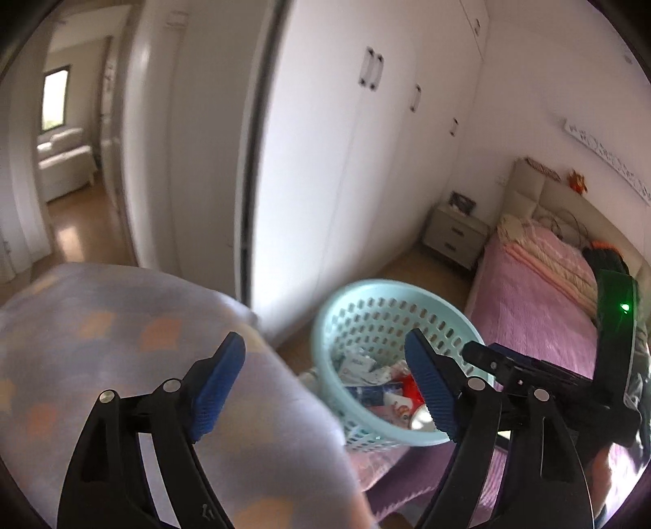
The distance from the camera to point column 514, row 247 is 116.8 cm.
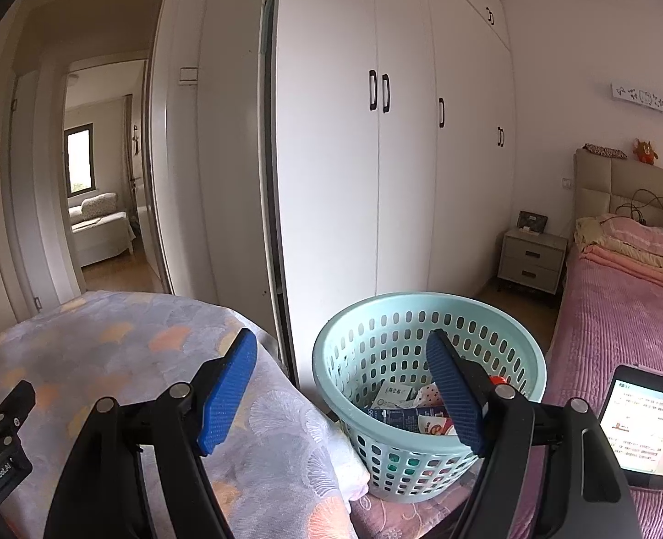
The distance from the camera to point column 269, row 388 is 22.4 cm.
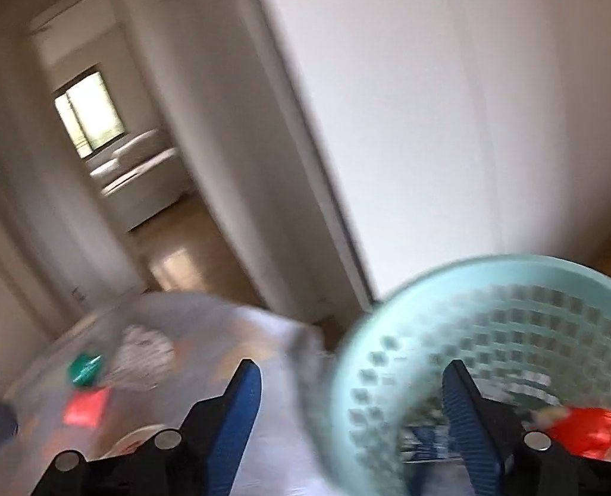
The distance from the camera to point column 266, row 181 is 115.6 cm.
